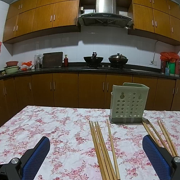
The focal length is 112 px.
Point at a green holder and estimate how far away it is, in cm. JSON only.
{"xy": [128, 103], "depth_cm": 39.1}
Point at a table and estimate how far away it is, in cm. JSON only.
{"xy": [53, 124], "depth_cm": 38.9}
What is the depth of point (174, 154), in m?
0.243
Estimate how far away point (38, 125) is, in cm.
37.2
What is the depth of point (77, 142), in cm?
30.9
